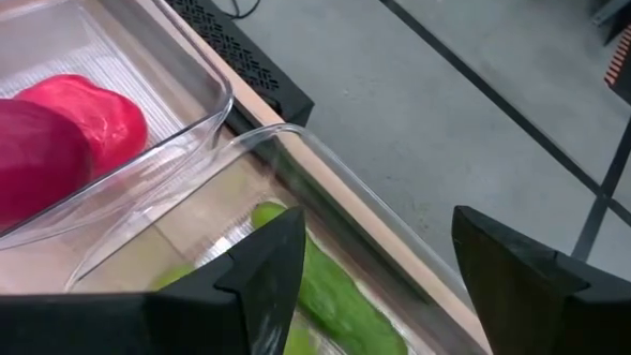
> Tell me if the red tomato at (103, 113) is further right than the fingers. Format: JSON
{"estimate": false}
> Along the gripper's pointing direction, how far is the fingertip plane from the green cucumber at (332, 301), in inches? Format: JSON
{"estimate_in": 4.0}
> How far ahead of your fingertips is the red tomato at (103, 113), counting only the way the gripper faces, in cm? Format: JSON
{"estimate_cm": 12.7}
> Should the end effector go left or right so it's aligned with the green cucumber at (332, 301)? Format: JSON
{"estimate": "left"}
